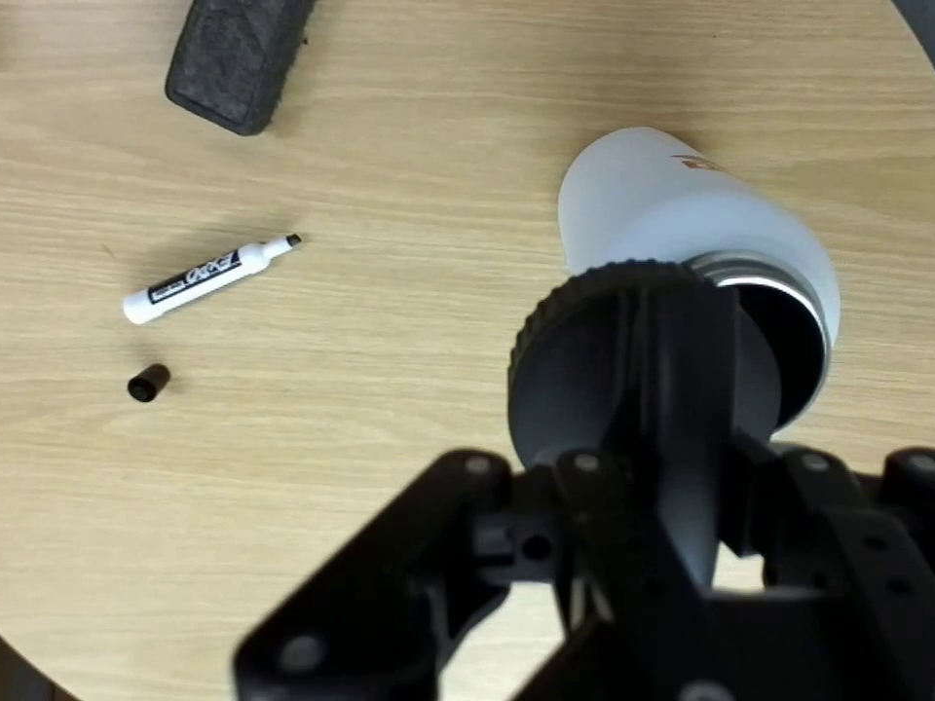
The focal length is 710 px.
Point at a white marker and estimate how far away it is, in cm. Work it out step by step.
Position in the image: (205, 281)
Edges: (124, 315), (300, 237)
Apparent size = sqrt((300 - 124)^2 + (315 - 237)^2) = 193 px
Real size: about 12.0 cm
Distance = focal length * real size / apparent size = 710 * 12.0 / 193 = 44.1 cm
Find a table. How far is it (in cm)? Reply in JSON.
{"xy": [333, 437], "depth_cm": 49.4}
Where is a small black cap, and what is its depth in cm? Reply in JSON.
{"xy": [150, 383], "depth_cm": 45.2}
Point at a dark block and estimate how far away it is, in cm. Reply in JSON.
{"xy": [240, 63], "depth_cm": 37.4}
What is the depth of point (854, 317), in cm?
46.1
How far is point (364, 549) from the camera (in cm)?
10.4
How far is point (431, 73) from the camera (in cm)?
40.2
